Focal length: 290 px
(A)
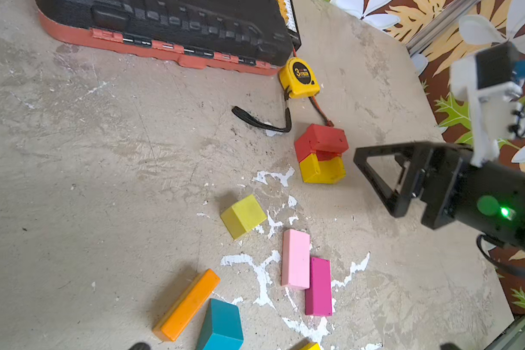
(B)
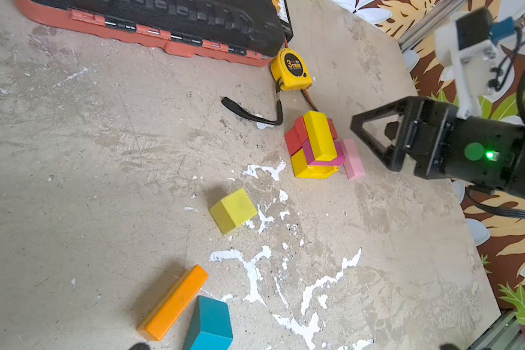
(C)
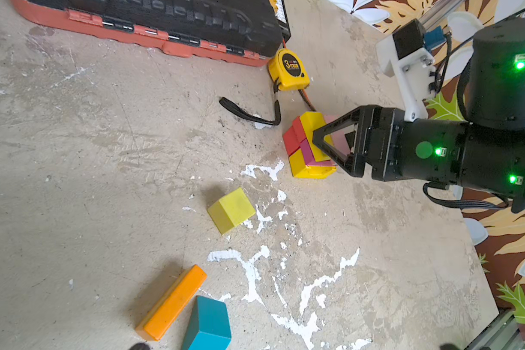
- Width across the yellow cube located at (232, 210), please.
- 41 millimetres
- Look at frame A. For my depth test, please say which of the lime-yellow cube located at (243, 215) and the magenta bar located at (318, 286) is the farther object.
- the magenta bar
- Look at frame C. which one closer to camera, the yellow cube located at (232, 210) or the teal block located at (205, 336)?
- the teal block
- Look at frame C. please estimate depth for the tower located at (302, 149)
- 369 millimetres
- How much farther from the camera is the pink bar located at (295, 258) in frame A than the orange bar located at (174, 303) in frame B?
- 106 millimetres
